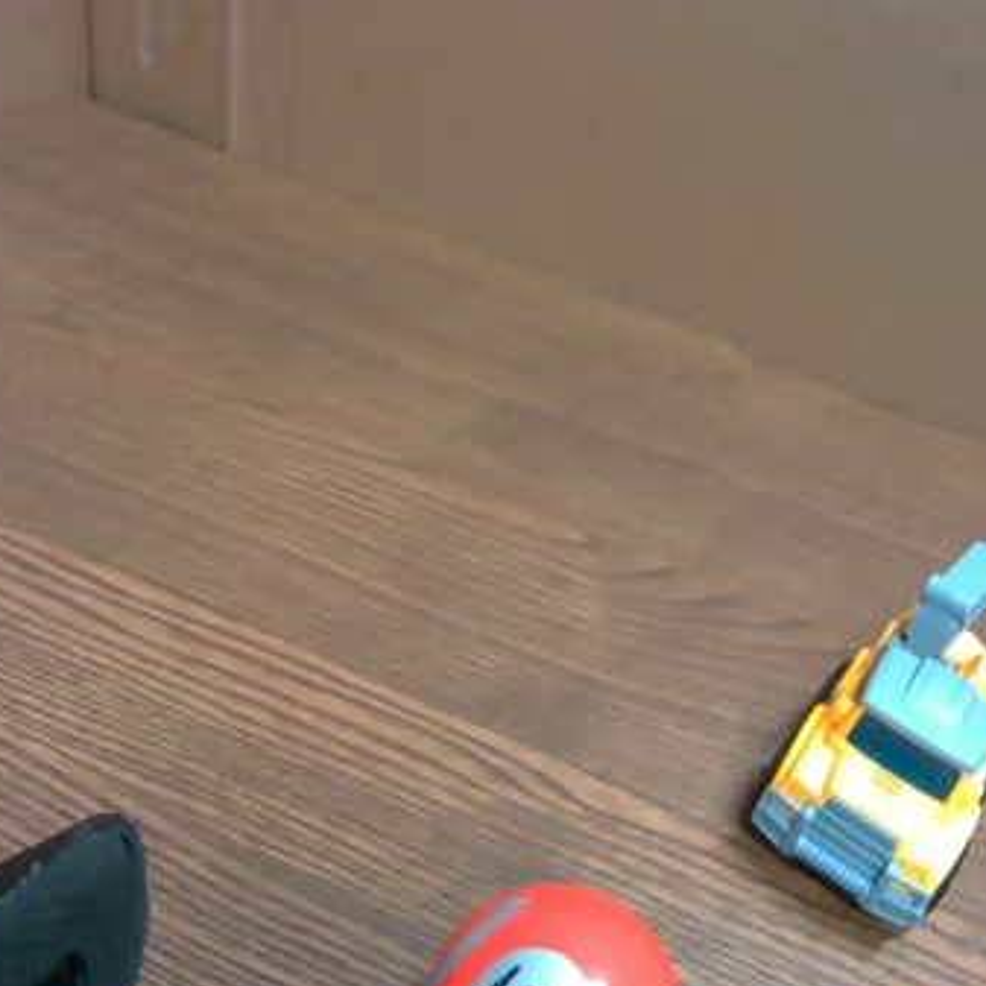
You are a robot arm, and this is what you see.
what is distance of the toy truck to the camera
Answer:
10.6 inches
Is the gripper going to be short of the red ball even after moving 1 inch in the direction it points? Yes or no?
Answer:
yes
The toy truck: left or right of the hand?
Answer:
right
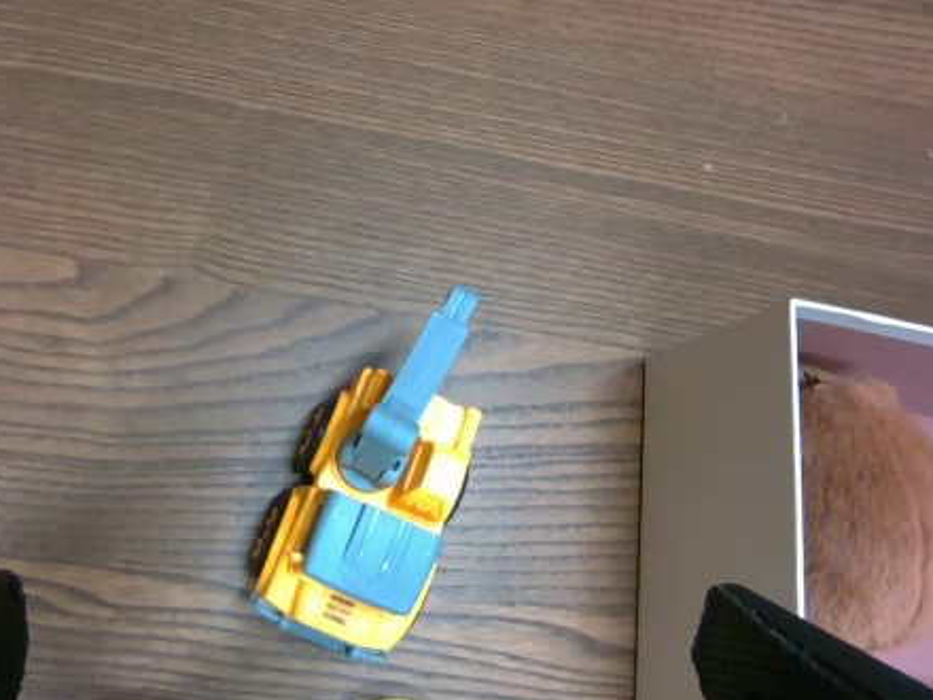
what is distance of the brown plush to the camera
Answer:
9.6 inches
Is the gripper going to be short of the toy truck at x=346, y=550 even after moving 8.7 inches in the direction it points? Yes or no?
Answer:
no
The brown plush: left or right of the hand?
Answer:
right
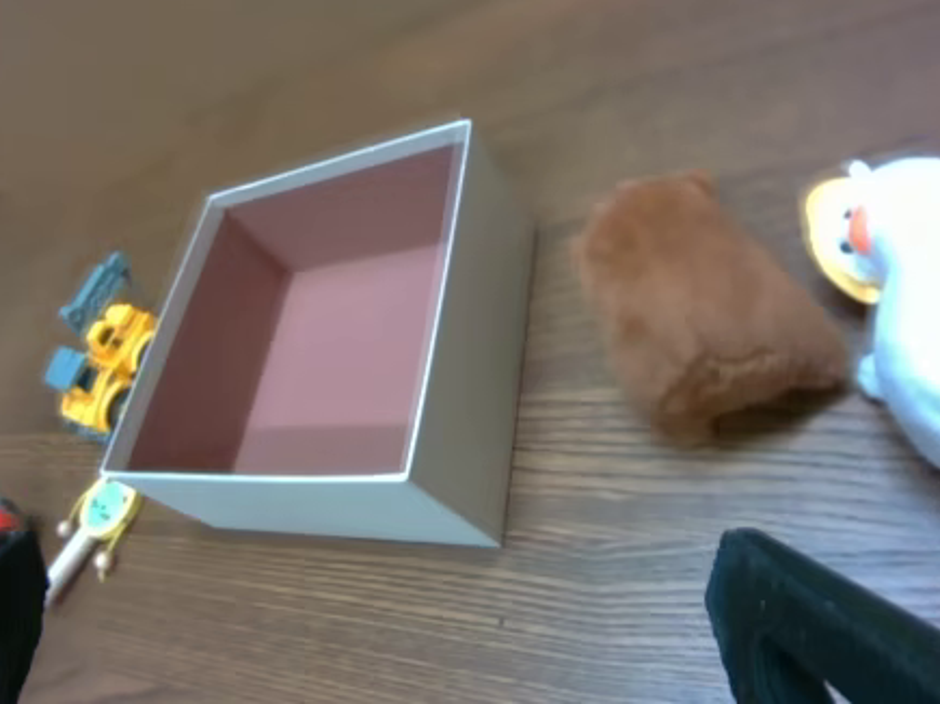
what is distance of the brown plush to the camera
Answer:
9.9 inches
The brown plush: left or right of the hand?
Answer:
right
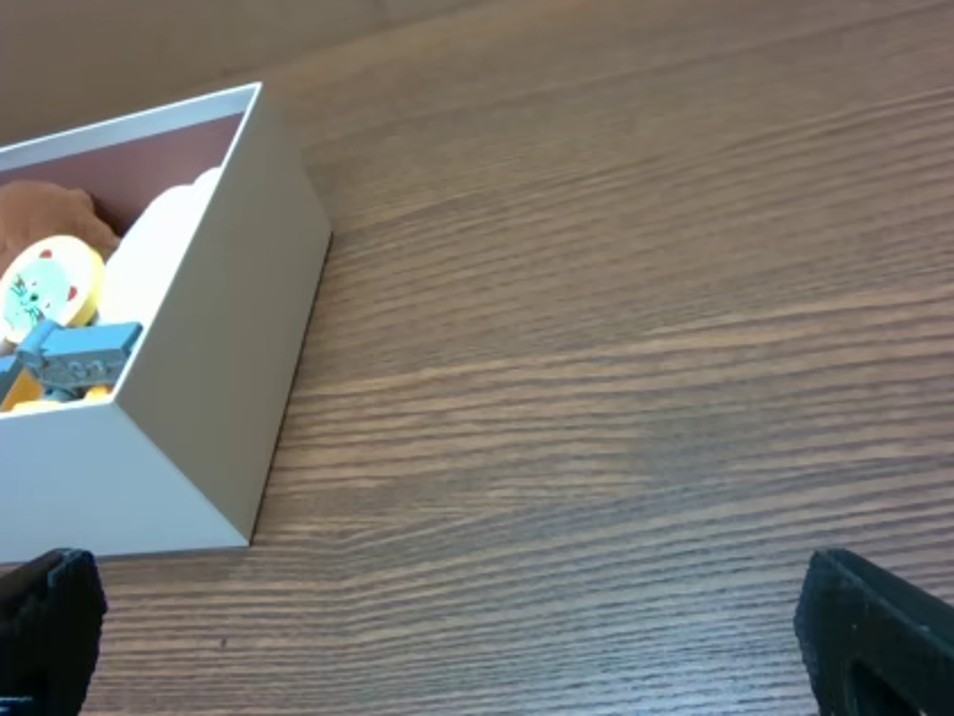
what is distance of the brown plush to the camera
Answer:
13.7 inches
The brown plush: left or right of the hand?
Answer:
left
